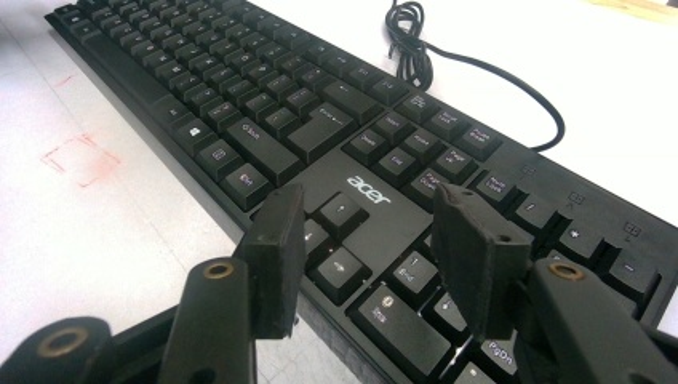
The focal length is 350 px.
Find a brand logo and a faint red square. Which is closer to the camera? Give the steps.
Brand logo: pixel (357, 181), depth ≈ 16.3 cm
Faint red square: pixel (79, 159), depth ≈ 20.1 cm
Comparison: 16.3 < 20.1
Closer to the camera: brand logo
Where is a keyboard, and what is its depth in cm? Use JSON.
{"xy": [272, 112], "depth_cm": 19.4}
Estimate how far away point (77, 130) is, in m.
0.217
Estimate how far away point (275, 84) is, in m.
0.204
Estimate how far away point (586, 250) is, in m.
0.134
